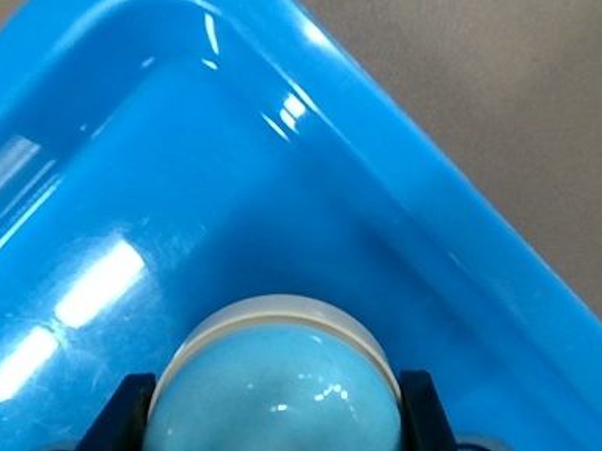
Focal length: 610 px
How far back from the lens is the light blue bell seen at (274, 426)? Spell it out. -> Twelve centimetres.
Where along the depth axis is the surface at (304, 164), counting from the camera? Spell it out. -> Sixteen centimetres.
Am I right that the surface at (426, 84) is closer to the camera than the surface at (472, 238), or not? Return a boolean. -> False
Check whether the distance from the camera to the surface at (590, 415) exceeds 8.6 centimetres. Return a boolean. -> True
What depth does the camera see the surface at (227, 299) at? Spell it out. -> Seventeen centimetres.
